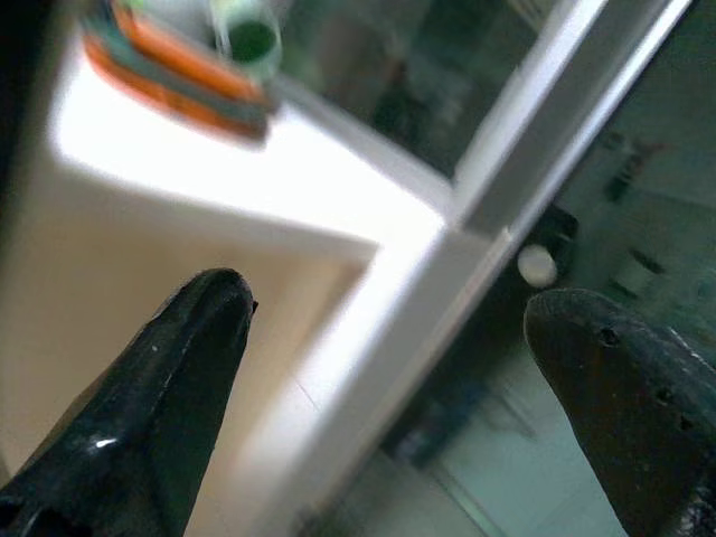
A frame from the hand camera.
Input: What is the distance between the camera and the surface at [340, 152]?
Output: In this image, the depth of the surface at [340, 152] is roughly 62.2 cm.
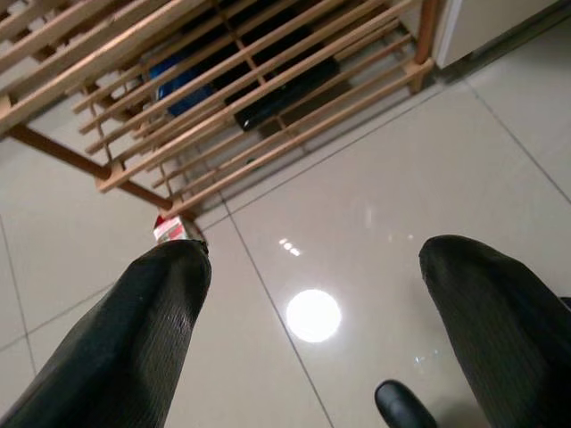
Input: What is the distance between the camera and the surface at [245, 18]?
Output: In this image, the depth of the surface at [245, 18] is roughly 54.4 cm.
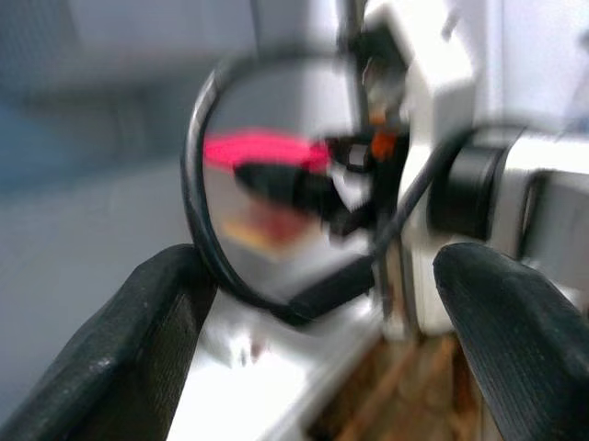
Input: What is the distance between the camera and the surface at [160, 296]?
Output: In this image, the depth of the surface at [160, 296] is roughly 6.8 cm.
